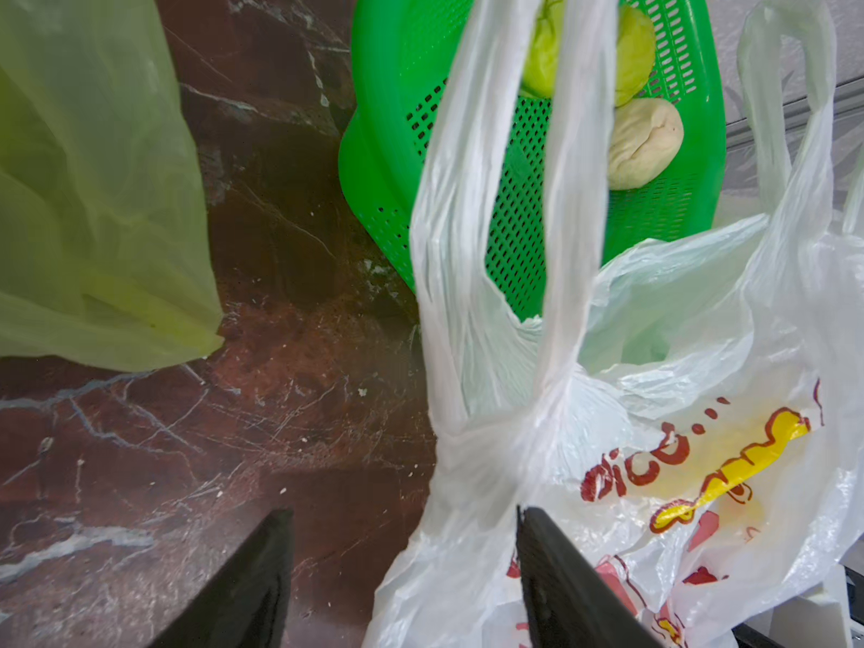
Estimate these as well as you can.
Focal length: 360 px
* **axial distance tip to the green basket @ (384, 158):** 6.8 centimetres
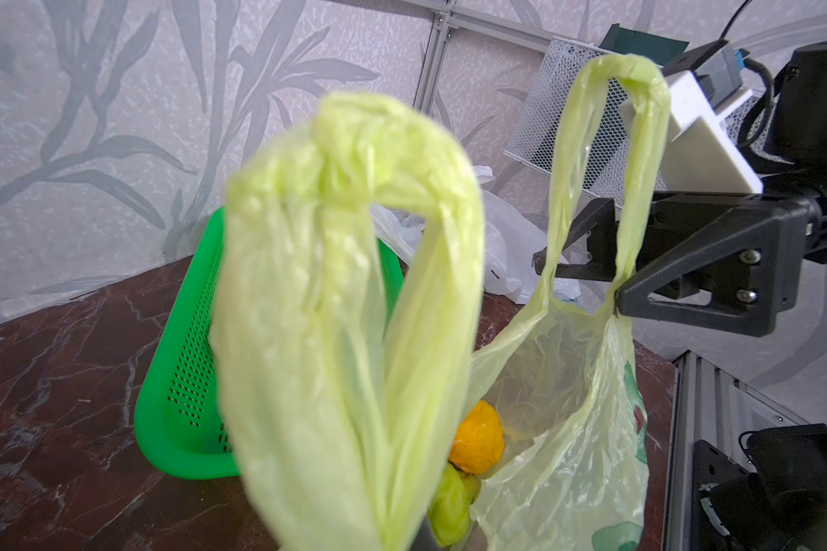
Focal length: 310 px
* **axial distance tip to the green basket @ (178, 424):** 13.4 centimetres
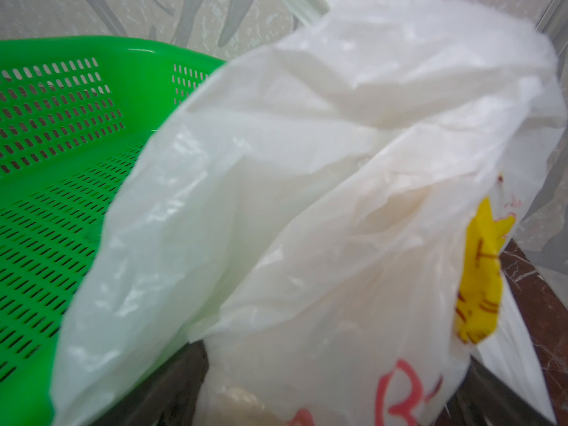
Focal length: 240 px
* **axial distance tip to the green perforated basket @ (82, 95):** 21.1 centimetres
